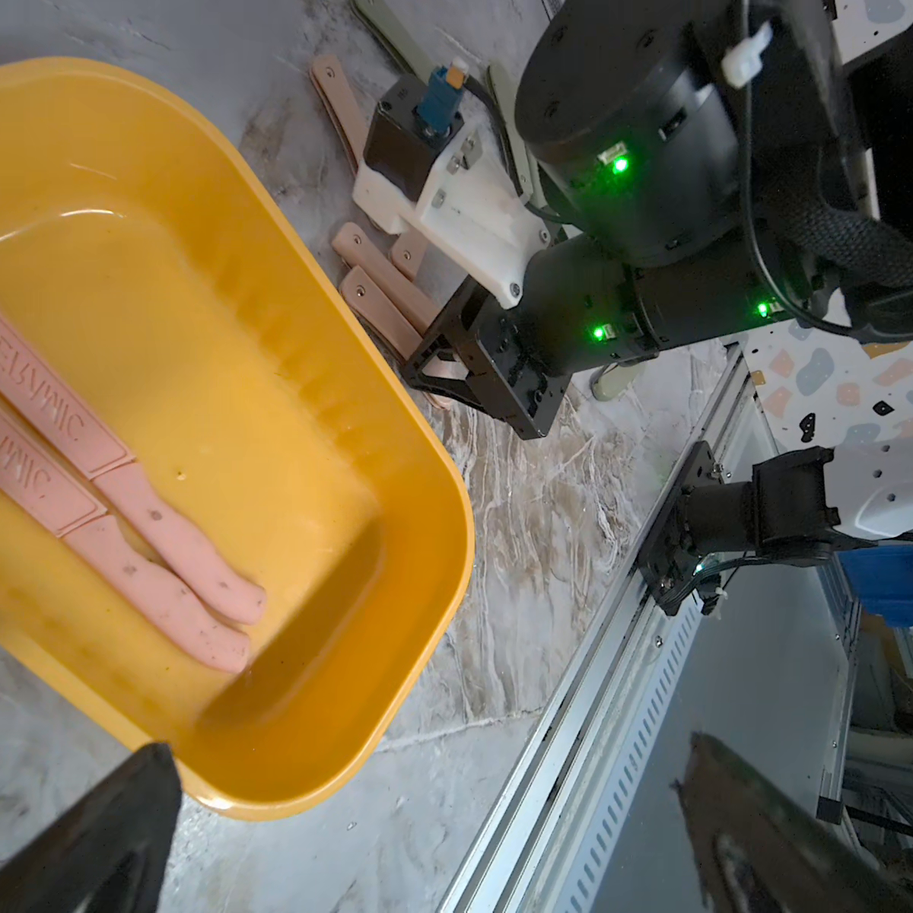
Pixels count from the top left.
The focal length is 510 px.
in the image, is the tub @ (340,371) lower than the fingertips no
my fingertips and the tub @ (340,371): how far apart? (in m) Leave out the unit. 0.186
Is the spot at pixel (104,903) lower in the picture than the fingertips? yes
